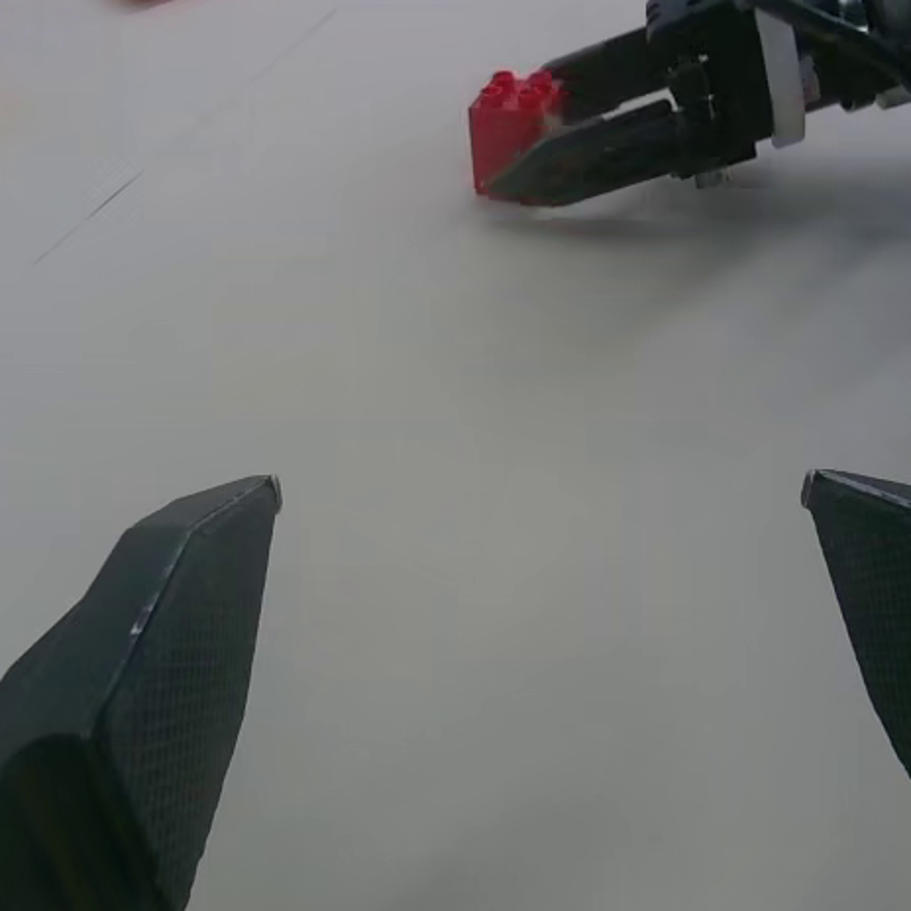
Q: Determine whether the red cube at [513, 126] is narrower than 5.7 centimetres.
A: Yes.
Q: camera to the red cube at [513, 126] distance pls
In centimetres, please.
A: Roughly 26.4 centimetres.
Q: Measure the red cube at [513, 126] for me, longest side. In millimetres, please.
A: Roughly 38 millimetres.
